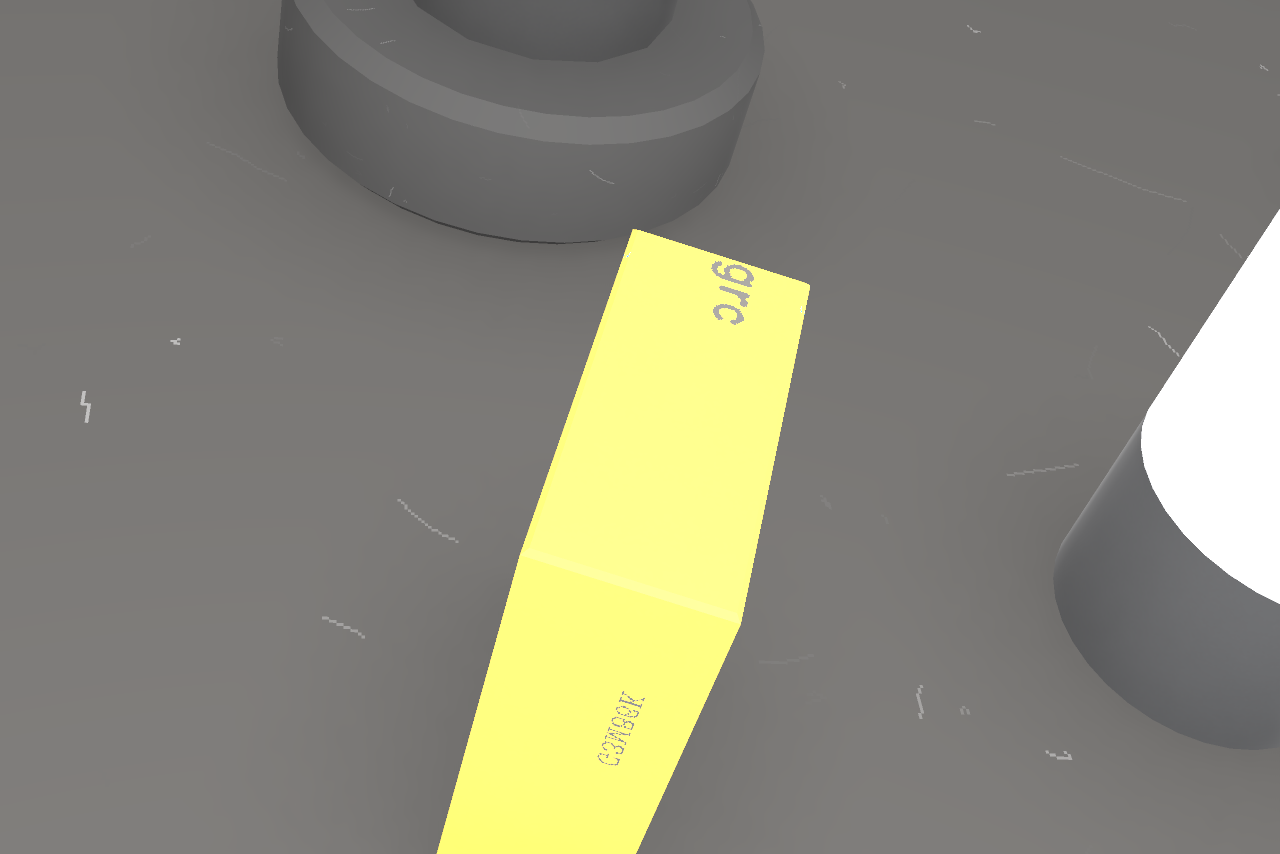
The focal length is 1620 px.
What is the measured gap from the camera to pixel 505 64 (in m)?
0.34

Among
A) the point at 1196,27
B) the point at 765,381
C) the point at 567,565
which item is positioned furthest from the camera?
the point at 1196,27

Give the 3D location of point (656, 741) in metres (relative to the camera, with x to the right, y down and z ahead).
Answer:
(0.002, 0.041, 0.209)

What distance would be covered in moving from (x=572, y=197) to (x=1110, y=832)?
0.17 meters

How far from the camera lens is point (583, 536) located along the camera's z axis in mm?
192

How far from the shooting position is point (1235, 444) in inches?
10.58

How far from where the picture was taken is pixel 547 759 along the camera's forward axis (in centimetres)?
21.7

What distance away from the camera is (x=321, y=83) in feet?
1.14

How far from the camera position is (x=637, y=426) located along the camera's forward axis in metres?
0.21

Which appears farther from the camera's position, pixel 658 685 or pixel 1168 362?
pixel 1168 362

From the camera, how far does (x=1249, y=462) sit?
26.7 centimetres

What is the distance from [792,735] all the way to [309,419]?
108 mm

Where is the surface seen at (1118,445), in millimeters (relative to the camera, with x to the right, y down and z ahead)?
(106, 4, 357)

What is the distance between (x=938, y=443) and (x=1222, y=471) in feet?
0.26

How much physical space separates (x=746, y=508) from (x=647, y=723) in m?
0.03

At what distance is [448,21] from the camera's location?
1.134 ft

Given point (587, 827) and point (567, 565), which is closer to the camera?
point (567, 565)

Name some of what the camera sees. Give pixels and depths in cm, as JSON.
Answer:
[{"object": "box", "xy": [632, 558], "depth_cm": 19.2}]
